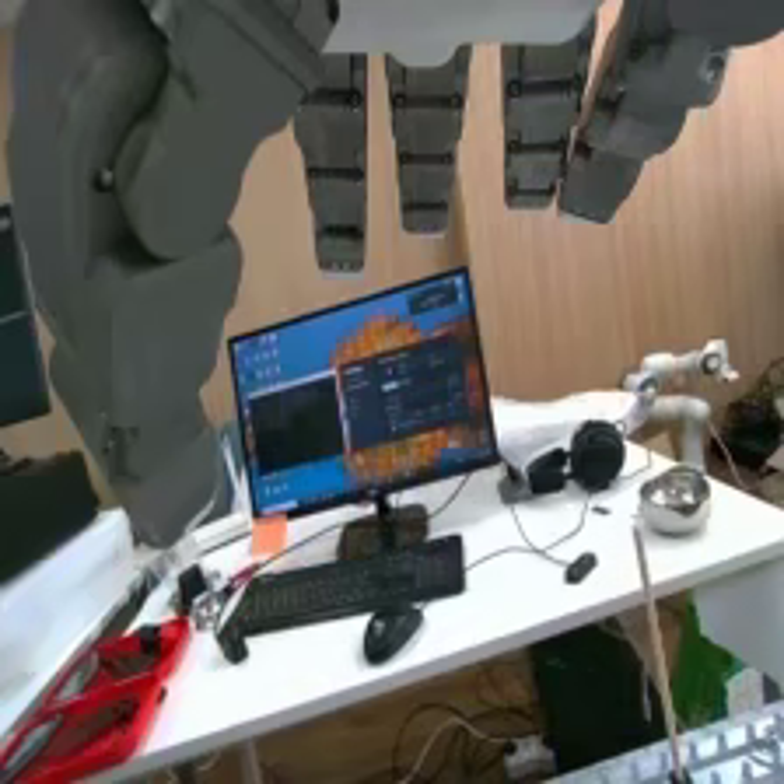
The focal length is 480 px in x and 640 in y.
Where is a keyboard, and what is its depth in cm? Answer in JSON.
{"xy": [432, 568], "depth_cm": 85.6}
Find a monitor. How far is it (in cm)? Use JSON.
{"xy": [379, 397], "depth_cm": 103.1}
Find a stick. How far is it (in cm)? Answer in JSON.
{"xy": [659, 663], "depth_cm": 30.8}
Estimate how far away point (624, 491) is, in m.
0.951
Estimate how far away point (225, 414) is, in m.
2.709
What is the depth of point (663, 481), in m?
0.829
